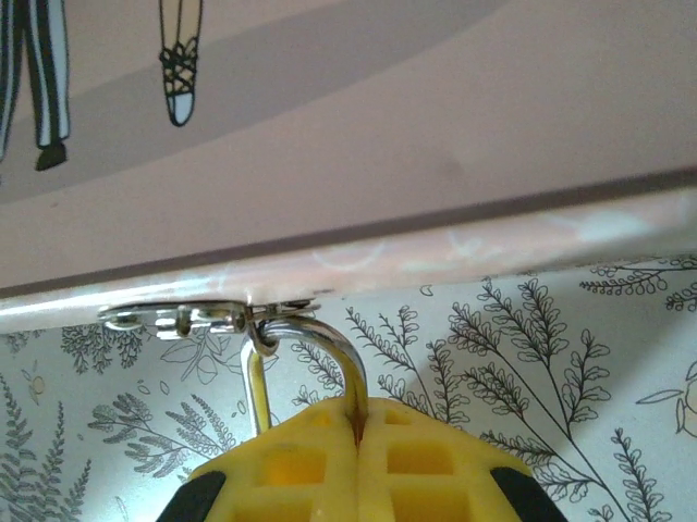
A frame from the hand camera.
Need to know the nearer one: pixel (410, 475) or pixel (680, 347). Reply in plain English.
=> Looking at pixel (410, 475) and pixel (680, 347), the camera sits closer to pixel (410, 475).
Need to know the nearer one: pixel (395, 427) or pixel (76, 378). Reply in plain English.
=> Looking at pixel (395, 427) and pixel (76, 378), the camera sits closer to pixel (395, 427).
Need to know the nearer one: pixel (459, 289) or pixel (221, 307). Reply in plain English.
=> Looking at pixel (459, 289) and pixel (221, 307), the camera sits closer to pixel (221, 307).
